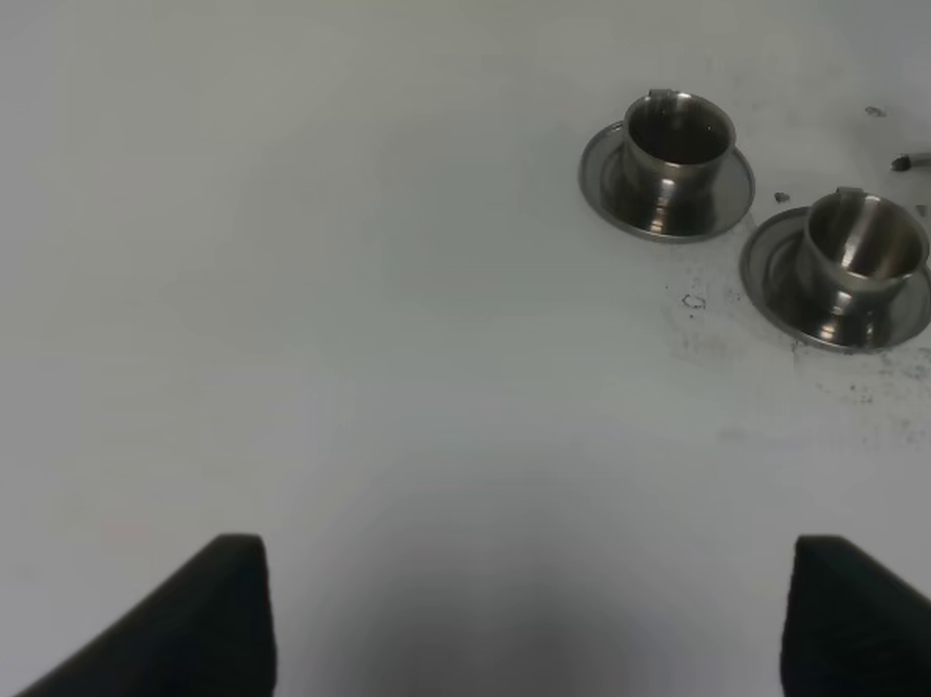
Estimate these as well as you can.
The cup @ (862, 248) — how far ahead of the fingertips along the approach axis? I need it in centimeters.

34.5 cm

do i go right to grab the cup @ (862, 248)? (yes/no)

yes

